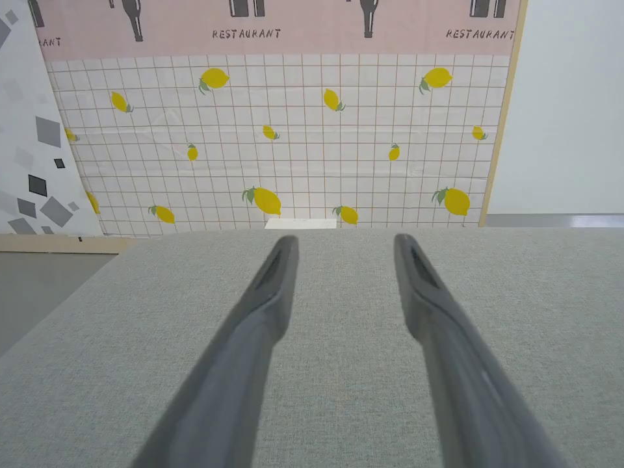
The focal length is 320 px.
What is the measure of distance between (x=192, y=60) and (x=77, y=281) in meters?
0.793

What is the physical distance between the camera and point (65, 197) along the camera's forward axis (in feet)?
3.522

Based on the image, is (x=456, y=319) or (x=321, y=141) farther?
(x=321, y=141)

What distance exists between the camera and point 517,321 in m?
0.279

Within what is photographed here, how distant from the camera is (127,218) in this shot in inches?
42.96

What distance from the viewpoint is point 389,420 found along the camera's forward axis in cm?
21.7

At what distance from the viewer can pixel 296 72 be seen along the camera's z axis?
0.818 metres

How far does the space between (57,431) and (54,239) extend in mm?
1205

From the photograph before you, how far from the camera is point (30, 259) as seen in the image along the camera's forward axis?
47.61 inches

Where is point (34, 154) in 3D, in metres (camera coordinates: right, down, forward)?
(-0.854, -0.246, 0.996)

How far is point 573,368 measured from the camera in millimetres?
233

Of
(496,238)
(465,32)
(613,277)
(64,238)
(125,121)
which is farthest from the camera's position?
(64,238)

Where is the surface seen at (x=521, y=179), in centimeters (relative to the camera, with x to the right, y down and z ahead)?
(75.6, -19.6, 107.7)

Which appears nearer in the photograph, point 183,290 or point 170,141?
point 183,290

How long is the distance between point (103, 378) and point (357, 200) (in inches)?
31.64

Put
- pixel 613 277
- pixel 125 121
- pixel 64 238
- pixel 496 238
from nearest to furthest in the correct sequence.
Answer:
pixel 613 277
pixel 496 238
pixel 125 121
pixel 64 238

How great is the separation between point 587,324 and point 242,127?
866 millimetres

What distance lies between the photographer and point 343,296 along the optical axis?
0.329m

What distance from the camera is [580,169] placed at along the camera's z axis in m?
1.039

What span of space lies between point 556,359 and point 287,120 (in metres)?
0.808

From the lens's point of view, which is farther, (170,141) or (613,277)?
(170,141)

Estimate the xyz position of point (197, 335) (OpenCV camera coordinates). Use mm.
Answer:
(-105, 94, 303)

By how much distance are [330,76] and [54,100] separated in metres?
0.784
